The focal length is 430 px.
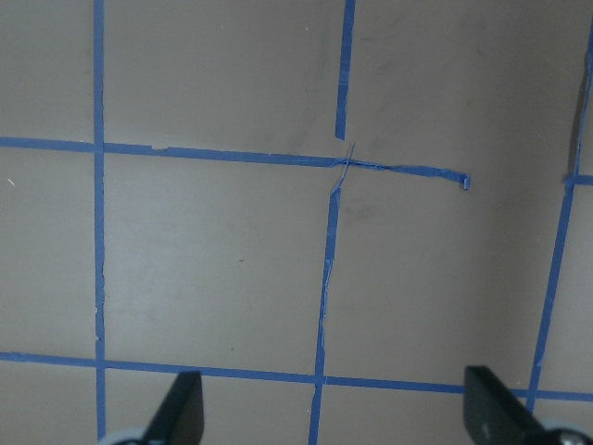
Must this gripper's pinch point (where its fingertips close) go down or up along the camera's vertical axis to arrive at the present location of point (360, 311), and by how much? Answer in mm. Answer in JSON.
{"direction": "down", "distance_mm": 36}

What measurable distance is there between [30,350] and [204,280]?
0.217m

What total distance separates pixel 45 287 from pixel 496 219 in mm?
486

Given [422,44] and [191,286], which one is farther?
[191,286]

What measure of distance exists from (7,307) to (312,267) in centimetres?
33.9

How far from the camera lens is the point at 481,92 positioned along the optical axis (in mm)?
422

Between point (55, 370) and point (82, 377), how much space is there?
32 mm

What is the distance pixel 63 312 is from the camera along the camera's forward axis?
0.472 meters

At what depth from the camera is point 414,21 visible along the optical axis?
0.412 meters

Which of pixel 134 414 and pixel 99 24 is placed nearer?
pixel 99 24

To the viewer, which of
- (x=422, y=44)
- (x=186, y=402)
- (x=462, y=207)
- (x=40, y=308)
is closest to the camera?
(x=186, y=402)

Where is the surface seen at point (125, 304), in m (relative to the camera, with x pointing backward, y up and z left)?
(-0.469, -0.088, 0.188)

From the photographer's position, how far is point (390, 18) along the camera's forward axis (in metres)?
0.412

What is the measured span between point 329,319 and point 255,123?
22.1 cm

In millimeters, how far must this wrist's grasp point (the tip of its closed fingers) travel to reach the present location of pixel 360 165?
305

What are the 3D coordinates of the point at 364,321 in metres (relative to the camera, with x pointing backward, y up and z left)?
(-0.466, -0.105, -0.072)

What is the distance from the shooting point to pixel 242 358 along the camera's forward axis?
477 millimetres

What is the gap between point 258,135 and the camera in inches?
17.12

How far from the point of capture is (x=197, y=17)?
1.365 feet

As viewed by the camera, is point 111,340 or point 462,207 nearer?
point 462,207

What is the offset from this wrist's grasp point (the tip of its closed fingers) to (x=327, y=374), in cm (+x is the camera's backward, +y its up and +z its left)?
(-31.8, -10.9, -2.1)

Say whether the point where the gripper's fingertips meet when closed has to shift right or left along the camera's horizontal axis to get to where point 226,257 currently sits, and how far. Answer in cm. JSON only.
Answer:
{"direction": "left", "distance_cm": 8.8}

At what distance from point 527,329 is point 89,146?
50.1cm

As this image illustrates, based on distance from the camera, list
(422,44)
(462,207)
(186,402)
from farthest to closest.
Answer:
(462,207) → (422,44) → (186,402)

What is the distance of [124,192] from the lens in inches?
17.62

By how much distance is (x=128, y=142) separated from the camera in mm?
439

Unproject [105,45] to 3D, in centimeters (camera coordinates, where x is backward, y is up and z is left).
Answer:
(-42.2, 17.6, 19.0)
